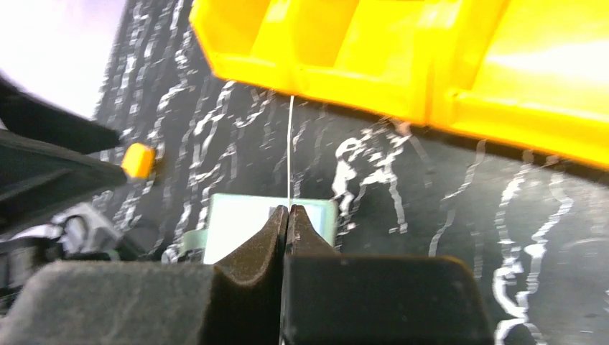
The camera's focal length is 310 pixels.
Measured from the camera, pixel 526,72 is 19.9 cm away.
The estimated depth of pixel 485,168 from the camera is 20.6 cm.
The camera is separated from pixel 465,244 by 20.5 cm.
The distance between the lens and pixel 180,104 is 42.9 cm.
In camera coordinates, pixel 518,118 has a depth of 16.4 cm.
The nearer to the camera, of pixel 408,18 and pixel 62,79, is pixel 408,18.
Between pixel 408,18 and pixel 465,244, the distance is 18.2 cm.
